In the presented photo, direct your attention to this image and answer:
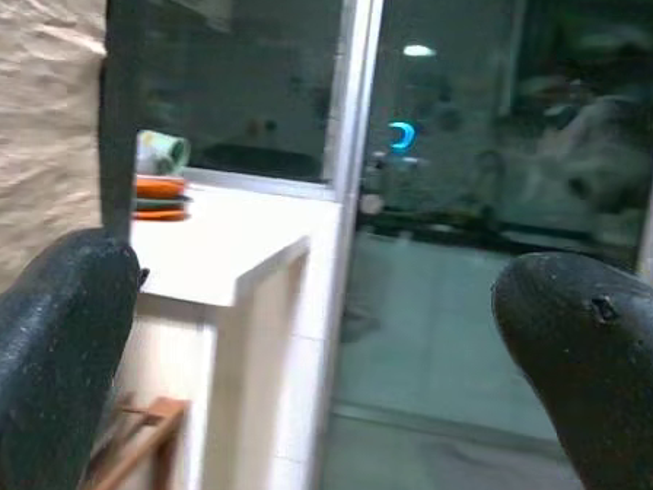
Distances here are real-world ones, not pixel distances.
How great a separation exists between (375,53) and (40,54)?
0.797 m

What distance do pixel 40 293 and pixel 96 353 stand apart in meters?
0.013

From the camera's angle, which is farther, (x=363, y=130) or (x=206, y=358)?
(x=363, y=130)

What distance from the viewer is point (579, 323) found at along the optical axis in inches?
3.24

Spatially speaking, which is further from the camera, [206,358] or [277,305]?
[277,305]

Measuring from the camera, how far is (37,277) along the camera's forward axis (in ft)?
0.233

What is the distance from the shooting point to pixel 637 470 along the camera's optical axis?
0.075m

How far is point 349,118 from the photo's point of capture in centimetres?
109.1

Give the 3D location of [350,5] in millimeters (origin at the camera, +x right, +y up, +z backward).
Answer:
(43, 442, -1067)

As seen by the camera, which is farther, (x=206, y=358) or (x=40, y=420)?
(x=206, y=358)

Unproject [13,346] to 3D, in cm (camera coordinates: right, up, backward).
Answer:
(-3.5, -1.1, -6.3)

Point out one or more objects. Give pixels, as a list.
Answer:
- white counter (233, 260)

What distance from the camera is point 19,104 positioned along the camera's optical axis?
1.177ft

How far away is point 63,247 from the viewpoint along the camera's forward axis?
0.257 ft

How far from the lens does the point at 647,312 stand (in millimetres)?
73

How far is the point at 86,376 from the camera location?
74 mm

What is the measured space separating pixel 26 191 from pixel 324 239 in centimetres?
75.5

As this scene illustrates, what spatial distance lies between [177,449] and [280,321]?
34.0 centimetres
